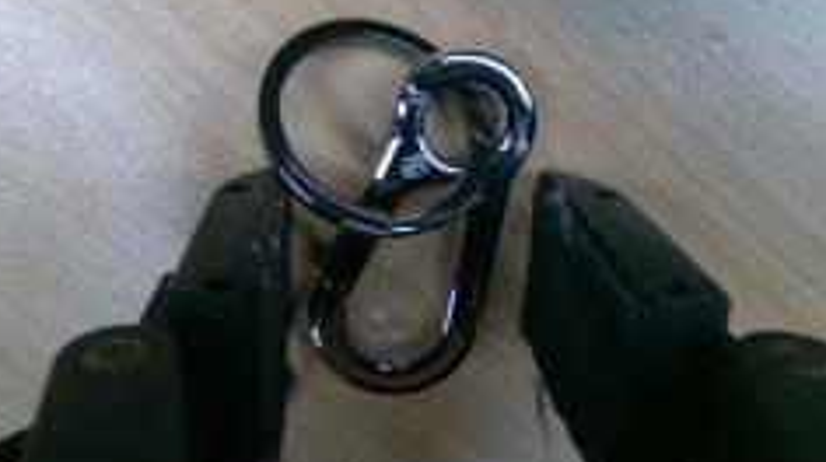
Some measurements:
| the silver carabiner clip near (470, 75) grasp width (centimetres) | 3 |
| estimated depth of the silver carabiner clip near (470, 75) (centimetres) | 9 |
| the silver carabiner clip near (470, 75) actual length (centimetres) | 4 |
